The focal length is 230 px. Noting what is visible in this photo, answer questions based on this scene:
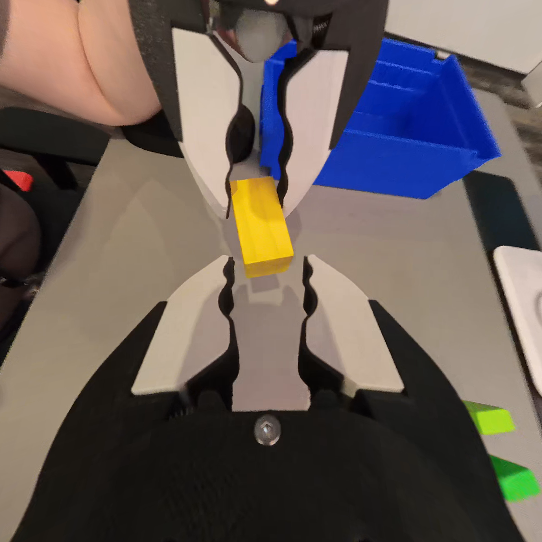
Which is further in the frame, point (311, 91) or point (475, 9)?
point (475, 9)

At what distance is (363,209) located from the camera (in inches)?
13.77

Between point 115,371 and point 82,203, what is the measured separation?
0.301m

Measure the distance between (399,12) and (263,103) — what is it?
2786 mm

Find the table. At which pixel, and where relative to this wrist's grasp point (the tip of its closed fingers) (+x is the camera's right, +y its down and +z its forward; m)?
(117,264), offset (-0.173, -0.001, 0.113)

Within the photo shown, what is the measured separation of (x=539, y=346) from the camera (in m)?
0.307

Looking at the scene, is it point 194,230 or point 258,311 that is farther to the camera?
point 194,230

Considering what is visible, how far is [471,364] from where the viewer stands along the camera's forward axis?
28.6 cm

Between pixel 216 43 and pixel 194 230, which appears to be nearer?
pixel 216 43

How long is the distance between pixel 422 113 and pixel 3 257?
676 mm

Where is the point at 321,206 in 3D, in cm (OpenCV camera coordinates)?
(7.4, -9.6, 33.7)

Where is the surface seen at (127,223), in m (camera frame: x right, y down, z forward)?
(-0.176, -0.058, 0.278)

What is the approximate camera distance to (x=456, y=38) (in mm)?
2062

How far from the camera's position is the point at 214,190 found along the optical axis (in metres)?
0.134

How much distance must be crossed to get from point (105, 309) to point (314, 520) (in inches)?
10.64

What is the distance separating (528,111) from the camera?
2122 millimetres

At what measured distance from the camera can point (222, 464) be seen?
0.148ft

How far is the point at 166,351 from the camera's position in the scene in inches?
2.84

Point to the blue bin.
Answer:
[410, 141]
